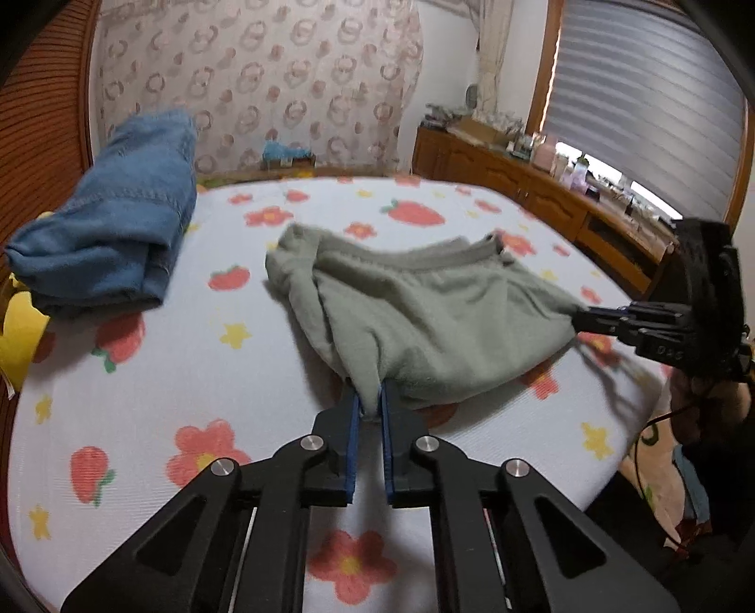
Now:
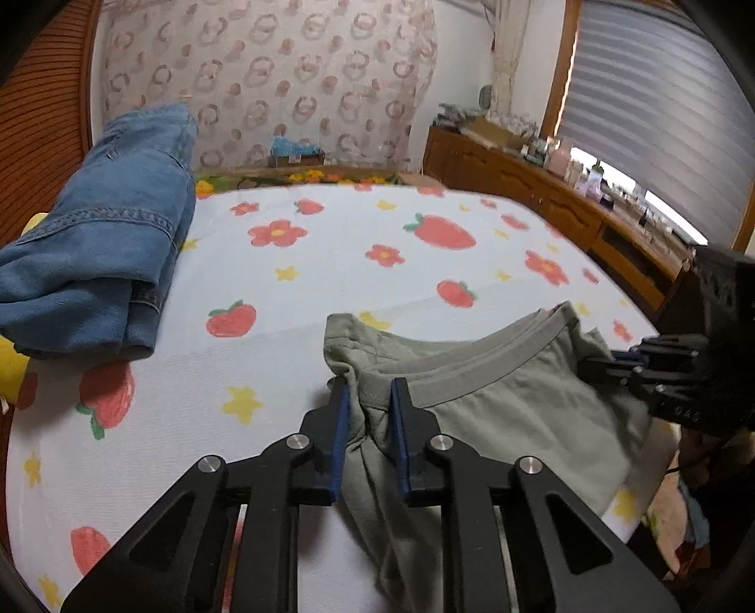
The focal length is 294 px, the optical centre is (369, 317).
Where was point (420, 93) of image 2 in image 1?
[407, 95]
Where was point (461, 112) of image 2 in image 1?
[448, 112]
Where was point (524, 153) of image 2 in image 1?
[510, 150]
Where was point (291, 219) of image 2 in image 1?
[280, 206]
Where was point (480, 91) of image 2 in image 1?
[466, 91]
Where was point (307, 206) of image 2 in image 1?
[294, 196]
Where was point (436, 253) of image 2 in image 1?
[407, 229]
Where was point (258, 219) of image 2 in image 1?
[251, 206]
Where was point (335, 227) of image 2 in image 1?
[318, 211]
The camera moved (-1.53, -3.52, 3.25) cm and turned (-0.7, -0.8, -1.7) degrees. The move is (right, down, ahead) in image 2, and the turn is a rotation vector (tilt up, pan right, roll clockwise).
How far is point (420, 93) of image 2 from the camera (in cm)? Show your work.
Match in image 1: (407, 95)
Lens distortion: too large to triangulate
Depth by eye ≈ 156.2 cm
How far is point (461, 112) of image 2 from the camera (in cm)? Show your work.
Match in image 1: (448, 112)
Lens distortion: too large to triangulate
Depth by eye ≈ 153.6 cm
